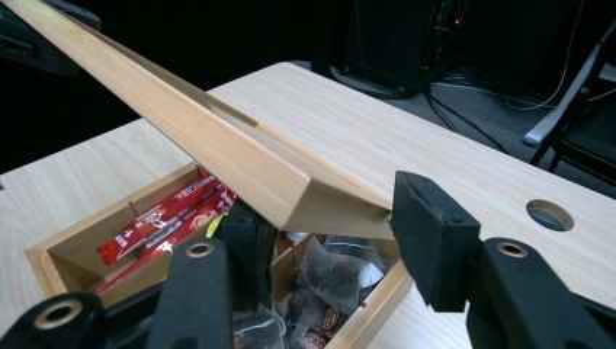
the surface at (609, 192) vs the surface at (150, 106), which is further away the surface at (609, 192)
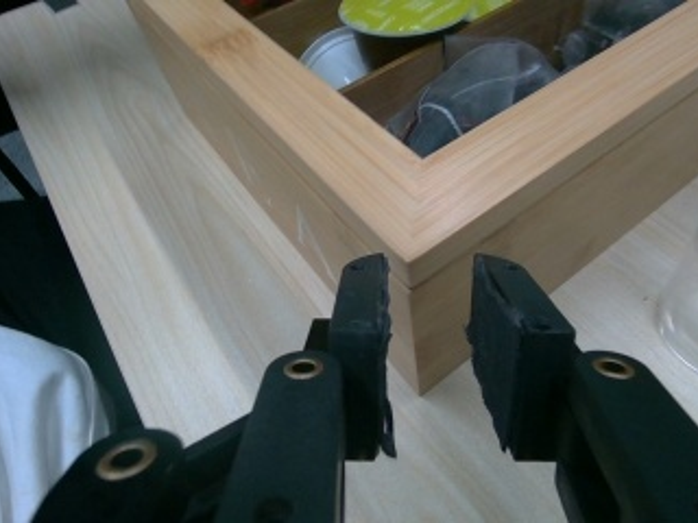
the surface at (62, 205) vs the surface at (515, 73), which is further away the surface at (62, 205)
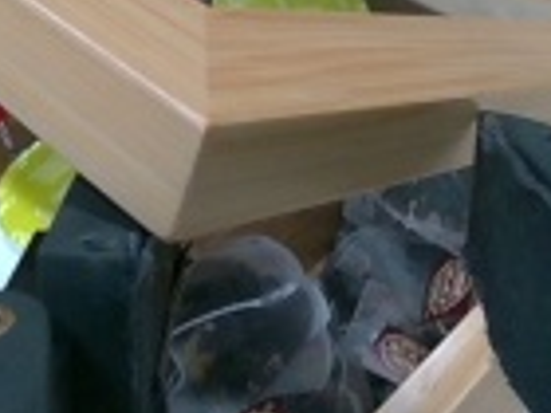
the surface at (328, 320) vs the surface at (545, 300), which is further away the surface at (328, 320)
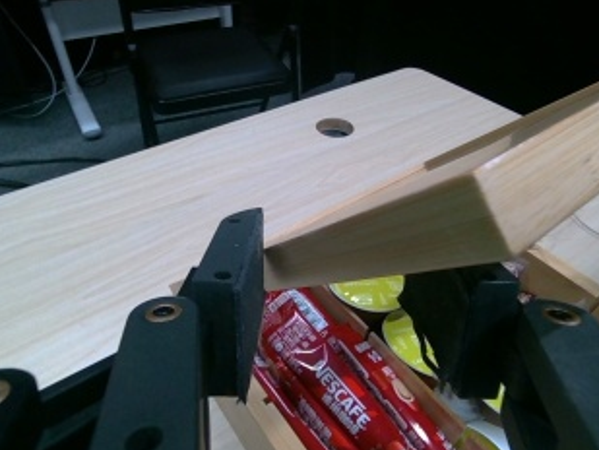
the surface at (12, 158) vs the surface at (330, 305), which is further away the surface at (12, 158)
